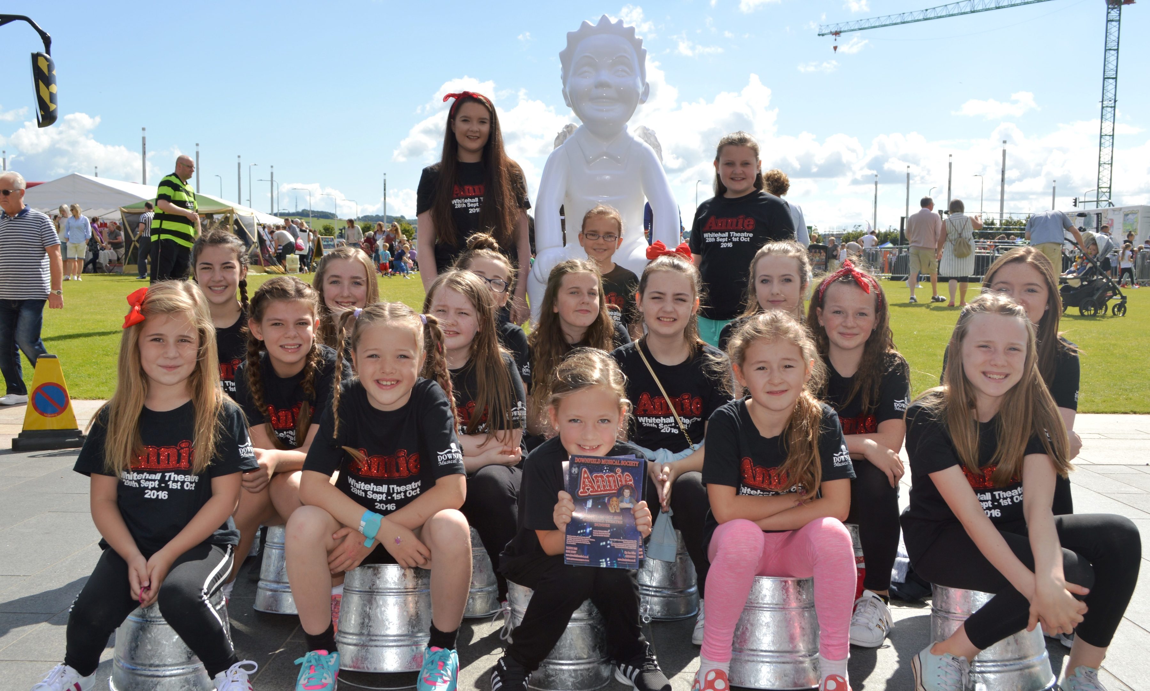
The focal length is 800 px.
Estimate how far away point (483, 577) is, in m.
2.79
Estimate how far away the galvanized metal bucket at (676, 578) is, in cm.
280.7
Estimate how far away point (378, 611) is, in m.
2.38
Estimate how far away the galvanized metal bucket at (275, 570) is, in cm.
277.7
